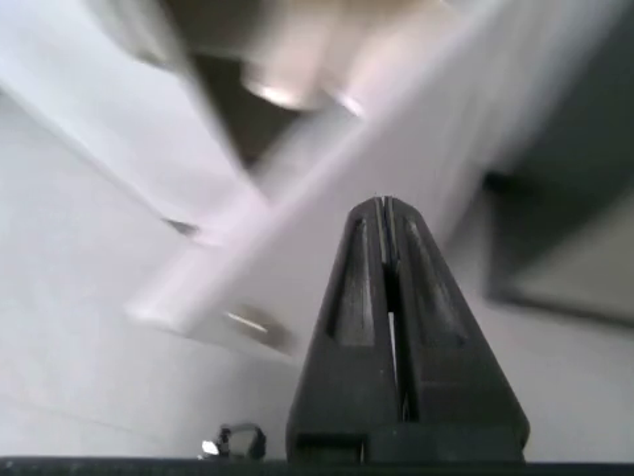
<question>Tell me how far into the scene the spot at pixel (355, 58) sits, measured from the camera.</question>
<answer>about 43.3 cm</answer>
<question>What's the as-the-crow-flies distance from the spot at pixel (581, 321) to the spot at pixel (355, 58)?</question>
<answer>about 89.0 cm</answer>
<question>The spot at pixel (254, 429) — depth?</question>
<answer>about 96.3 cm</answer>
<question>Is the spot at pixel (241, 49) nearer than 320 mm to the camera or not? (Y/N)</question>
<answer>N</answer>
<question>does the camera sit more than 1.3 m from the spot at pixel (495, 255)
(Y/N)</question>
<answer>N</answer>
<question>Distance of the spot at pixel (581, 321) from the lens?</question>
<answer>about 97.6 cm</answer>
